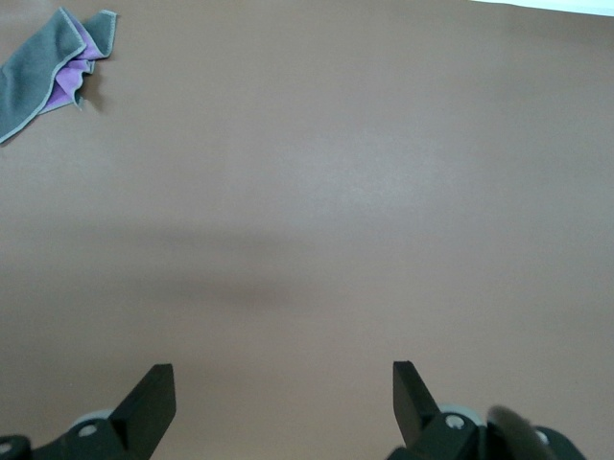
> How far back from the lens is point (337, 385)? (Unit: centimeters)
62.6 centimeters
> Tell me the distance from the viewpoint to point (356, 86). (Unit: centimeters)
59.3 centimeters
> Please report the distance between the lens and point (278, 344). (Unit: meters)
0.619 meters
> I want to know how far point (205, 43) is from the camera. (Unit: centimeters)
58.3 centimeters
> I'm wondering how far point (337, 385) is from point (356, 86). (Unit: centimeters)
49.5 centimeters
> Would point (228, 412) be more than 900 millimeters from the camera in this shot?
Nope
